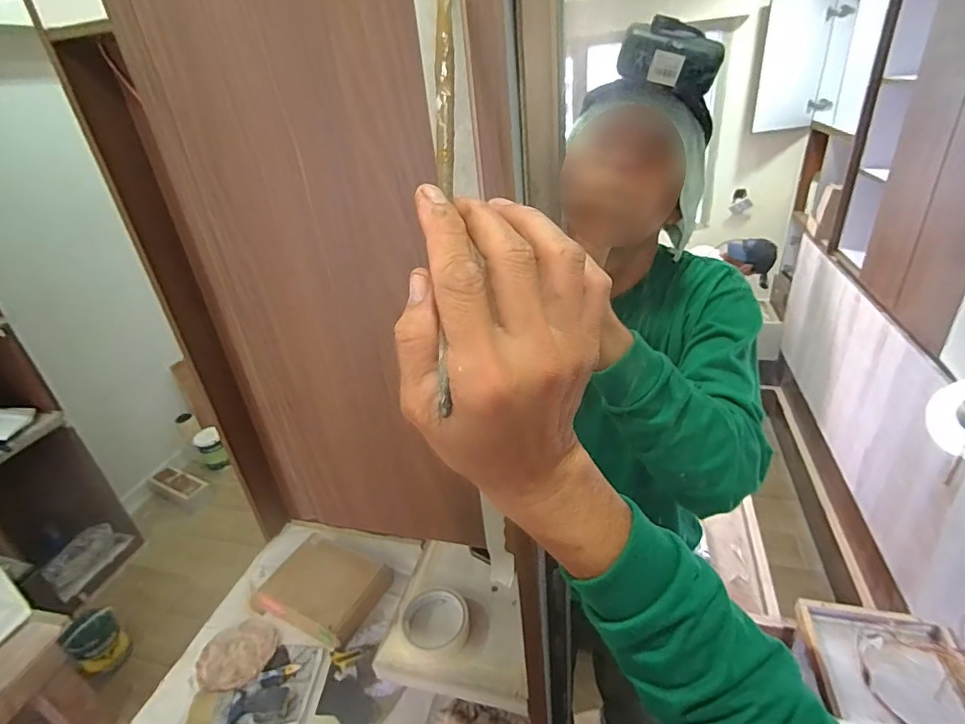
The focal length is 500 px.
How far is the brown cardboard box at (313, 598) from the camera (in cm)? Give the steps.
Edges: (278, 566), (371, 611)
True size ≈ 27.1 cm
Size in pixels = √((371 - 278)² + (611 - 566)²) = 103 px
Depth = focal length · true size / size in pixels = 500 · 27.1 / 103 = 131.6 cm
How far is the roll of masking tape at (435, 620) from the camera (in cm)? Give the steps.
Edges: (400, 620), (469, 620)
True size ≈ 9.2 cm
Size in pixels = 469 - 400 = 69 px
Depth = focal length · true size / size in pixels = 500 · 9.2 / 69 = 66.7 cm
